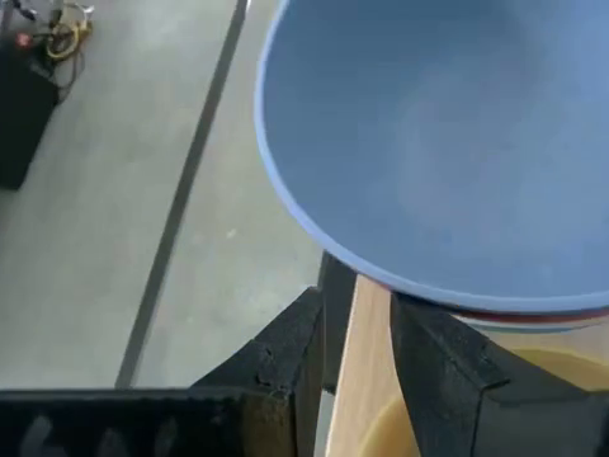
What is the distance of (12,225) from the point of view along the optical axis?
209.2cm

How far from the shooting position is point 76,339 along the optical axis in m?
1.700

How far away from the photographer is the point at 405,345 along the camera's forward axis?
90 millimetres

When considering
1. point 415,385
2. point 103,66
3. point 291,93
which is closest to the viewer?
point 415,385

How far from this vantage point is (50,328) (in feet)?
5.858

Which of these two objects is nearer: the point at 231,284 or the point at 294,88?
the point at 294,88

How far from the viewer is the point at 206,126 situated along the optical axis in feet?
5.660

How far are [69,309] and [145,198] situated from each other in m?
0.571

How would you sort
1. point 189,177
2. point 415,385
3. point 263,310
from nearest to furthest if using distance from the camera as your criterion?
point 415,385 → point 263,310 → point 189,177

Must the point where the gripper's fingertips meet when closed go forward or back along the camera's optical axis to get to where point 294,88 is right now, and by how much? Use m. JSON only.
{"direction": "forward", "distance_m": 0.035}

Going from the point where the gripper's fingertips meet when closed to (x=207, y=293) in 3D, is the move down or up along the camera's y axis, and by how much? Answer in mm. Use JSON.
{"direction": "down", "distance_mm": 210}

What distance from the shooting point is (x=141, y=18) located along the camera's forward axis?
213.2 cm

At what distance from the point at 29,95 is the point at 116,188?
77.4 cm

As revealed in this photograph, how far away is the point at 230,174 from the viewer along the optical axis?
1.579 m

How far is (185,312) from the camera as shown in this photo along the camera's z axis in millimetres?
1478

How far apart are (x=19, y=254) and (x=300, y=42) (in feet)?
7.598

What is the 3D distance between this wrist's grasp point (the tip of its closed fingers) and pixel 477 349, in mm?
42

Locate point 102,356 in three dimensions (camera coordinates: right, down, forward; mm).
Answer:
(-789, 498, 1621)

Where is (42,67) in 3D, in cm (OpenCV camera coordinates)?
(-148.0, -90.8, 237.2)

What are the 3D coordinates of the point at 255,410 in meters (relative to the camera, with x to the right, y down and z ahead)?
(-0.005, 0.017, 0.039)

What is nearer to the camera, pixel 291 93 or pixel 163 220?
pixel 291 93

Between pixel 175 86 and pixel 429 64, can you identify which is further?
pixel 175 86

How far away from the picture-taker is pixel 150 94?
1.928 meters

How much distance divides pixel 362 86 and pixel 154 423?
0.486ft

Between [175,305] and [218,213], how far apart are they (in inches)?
14.45

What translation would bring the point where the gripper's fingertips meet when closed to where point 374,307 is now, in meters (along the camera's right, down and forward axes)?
(0.024, 0.023, 0.115)

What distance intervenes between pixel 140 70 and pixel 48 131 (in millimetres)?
624
